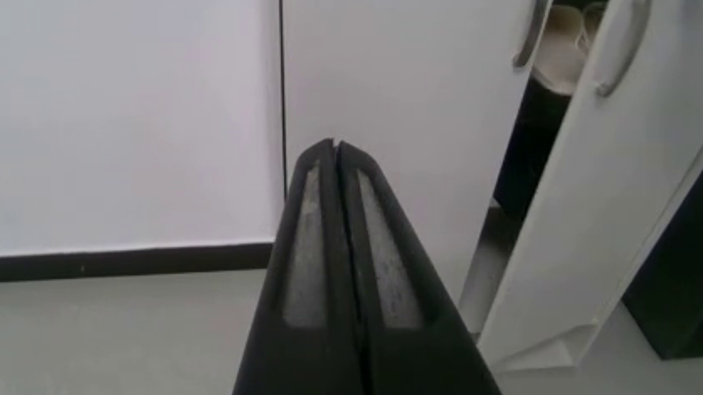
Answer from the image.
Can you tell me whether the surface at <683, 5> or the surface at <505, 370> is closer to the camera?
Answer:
the surface at <683, 5>
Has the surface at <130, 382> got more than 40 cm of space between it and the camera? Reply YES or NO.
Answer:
YES
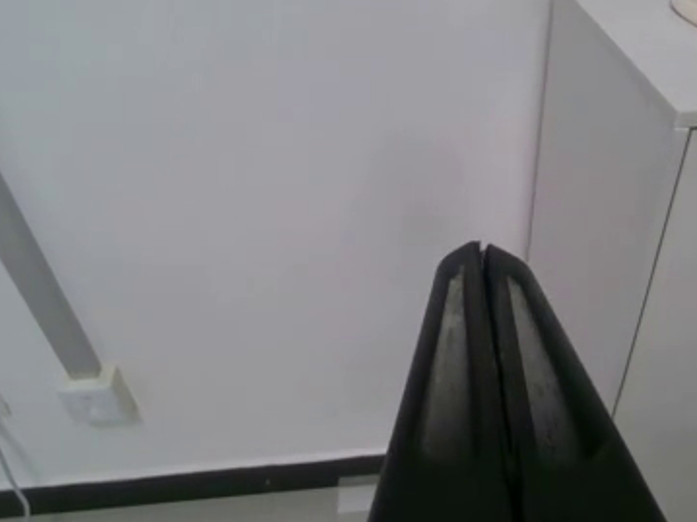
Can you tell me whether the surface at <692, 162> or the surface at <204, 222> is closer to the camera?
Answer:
the surface at <692, 162>
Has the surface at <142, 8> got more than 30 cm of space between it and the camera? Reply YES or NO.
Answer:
YES
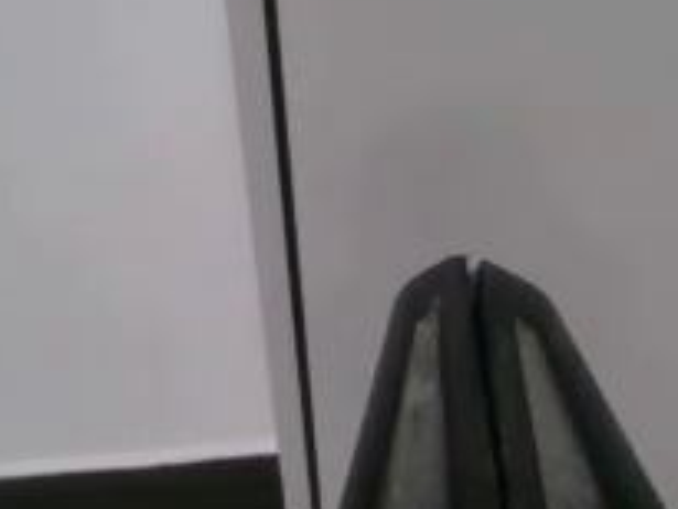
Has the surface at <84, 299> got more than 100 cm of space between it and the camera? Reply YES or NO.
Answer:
NO
